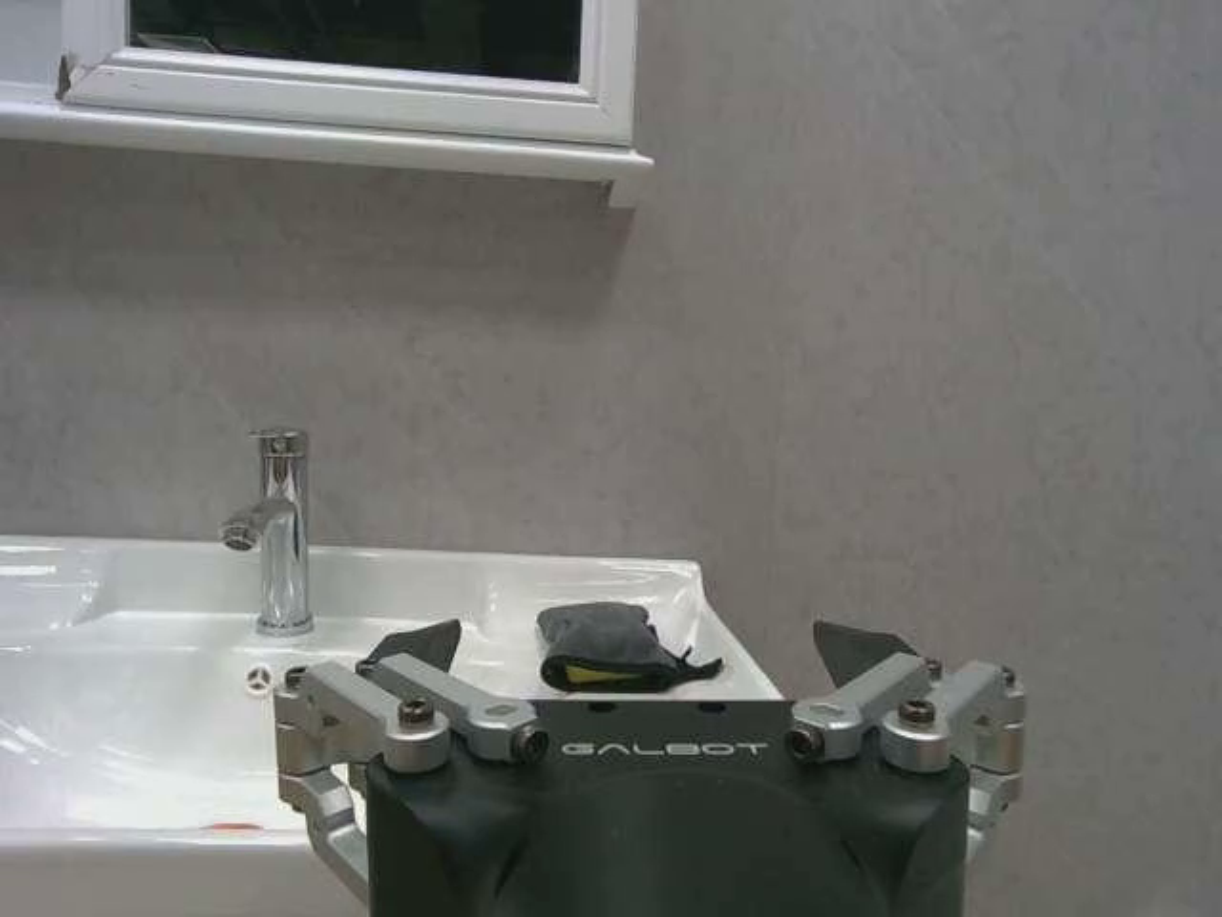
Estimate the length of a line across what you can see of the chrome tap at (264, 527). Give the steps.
Physical size: about 18.8 cm
Opposite edges: (261, 431), (268, 633)
Size in the image = sqrt((268 - 261)^2 + (633 - 431)^2) = 202 px
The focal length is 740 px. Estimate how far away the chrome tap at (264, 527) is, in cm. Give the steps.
Distance = focal length * physical size / size in the image = 740 * 18.8 / 202 = 68.9 cm
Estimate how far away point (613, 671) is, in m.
0.567
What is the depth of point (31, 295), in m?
0.713
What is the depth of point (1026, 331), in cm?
78.1
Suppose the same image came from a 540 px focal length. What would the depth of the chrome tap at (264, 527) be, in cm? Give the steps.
Distance = focal length * physical size / size in the image = 540 * 18.8 / 202 = 50.3 cm
